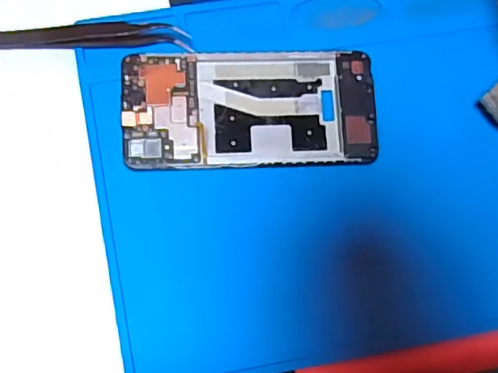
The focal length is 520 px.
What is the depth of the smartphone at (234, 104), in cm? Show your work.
Edges: (120, 112), (375, 109)
Actual size across the view ≈ 15.3 cm
Size in pixels = √((375 − 120)² + (112 − 109)²) = 255 px
Distance = focal length × actual size ÷ size in pixels = 520 × 15.3 ÷ 255 = 31.2 cm
